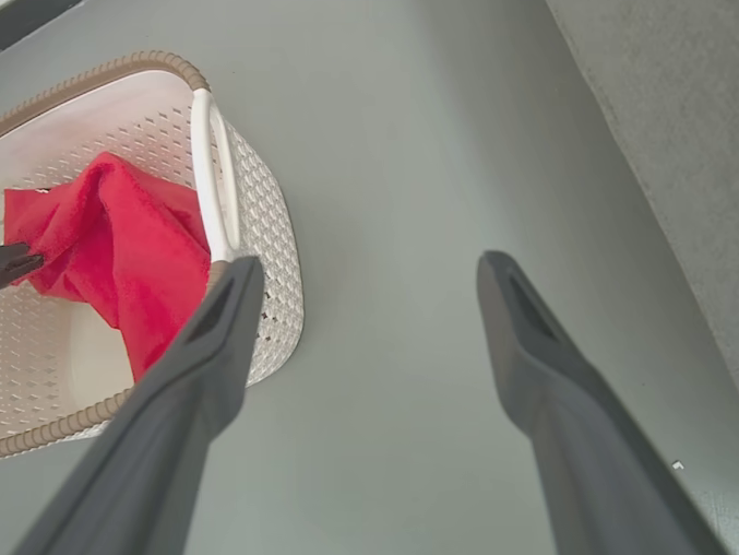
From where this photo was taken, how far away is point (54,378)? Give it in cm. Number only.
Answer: 48.0
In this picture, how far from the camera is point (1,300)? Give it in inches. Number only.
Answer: 17.9
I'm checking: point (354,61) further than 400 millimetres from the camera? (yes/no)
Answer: Yes
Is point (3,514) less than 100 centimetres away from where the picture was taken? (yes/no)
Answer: Yes
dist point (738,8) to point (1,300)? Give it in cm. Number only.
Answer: 53.2
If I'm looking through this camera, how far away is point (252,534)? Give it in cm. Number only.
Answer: 41.5
